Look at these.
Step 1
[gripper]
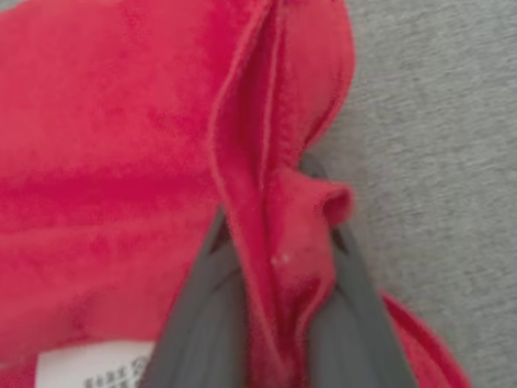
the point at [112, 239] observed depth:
0.126 meters
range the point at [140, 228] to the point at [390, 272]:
0.059 meters
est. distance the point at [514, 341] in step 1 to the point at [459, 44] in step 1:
0.074 meters
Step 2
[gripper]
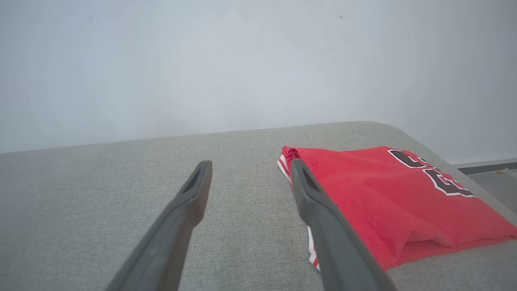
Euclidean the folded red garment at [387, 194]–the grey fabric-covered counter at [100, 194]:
0.357 meters
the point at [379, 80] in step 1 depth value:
0.133 meters
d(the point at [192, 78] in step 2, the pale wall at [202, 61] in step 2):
0.051 meters
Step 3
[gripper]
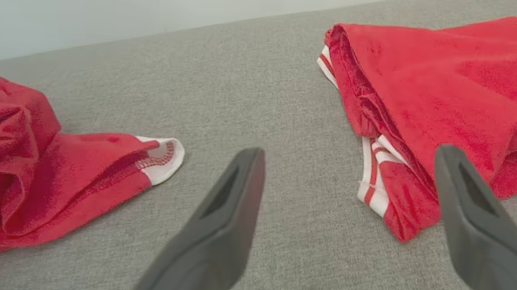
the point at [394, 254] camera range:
0.198 meters
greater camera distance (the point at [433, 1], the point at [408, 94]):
The point at [433, 1]
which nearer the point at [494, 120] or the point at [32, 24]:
The point at [494, 120]
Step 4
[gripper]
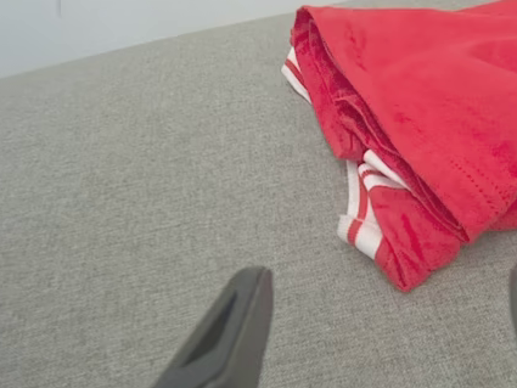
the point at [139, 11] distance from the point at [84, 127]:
0.303 meters
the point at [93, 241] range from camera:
0.269 meters
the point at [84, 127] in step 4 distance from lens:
0.355 meters
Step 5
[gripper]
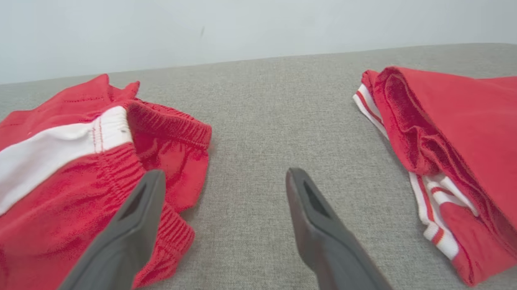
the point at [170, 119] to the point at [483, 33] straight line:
0.581 meters
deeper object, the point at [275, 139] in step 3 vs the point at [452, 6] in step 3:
The point at [452, 6] in step 3
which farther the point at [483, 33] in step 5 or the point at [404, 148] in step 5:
The point at [483, 33] in step 5
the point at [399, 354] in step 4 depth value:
0.185 meters
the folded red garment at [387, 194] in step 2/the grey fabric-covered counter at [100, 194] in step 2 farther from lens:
The grey fabric-covered counter
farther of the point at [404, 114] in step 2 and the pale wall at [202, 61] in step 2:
The point at [404, 114] in step 2
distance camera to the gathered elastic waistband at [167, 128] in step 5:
0.206 meters
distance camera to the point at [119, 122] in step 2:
0.556 meters
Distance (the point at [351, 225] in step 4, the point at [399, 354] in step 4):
0.051 meters
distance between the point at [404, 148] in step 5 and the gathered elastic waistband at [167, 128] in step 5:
0.166 meters
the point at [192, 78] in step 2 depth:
0.506 meters
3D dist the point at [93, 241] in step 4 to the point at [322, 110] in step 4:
0.114 meters
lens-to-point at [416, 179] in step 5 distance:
0.208 meters
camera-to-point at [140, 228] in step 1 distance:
0.126 meters
